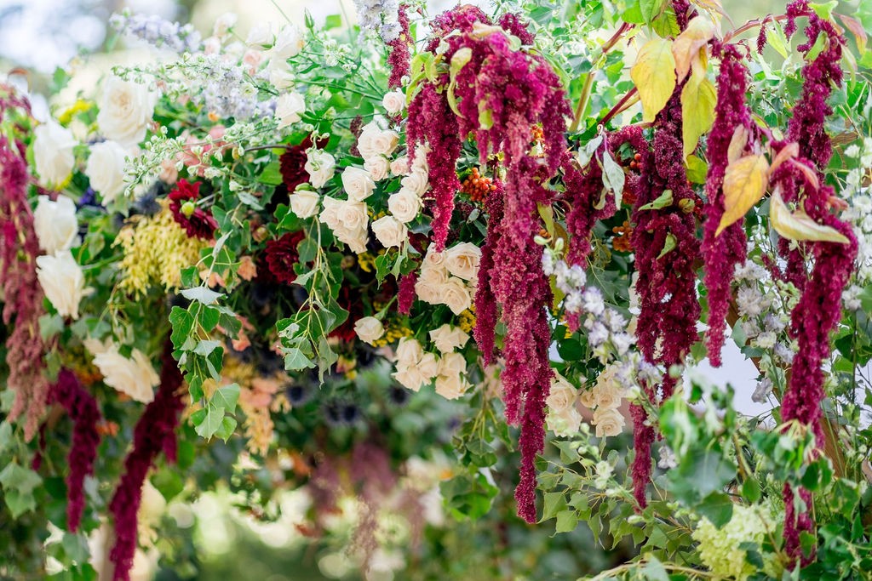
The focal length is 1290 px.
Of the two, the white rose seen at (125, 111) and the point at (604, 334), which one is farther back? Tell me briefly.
It would be the white rose seen at (125, 111).

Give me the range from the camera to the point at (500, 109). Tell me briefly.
It's roughly 96.4 centimetres from the lens.

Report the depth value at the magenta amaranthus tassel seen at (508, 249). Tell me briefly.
About 101.5 centimetres from the camera.

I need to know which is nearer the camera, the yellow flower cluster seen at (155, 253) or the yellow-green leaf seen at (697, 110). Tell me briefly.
the yellow-green leaf

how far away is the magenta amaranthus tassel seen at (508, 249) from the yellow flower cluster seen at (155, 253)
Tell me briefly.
Estimated: 53.2 centimetres.

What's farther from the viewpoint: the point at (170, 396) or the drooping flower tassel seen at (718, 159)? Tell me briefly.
I think the point at (170, 396).

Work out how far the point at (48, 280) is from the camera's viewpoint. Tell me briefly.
About 145.7 centimetres.

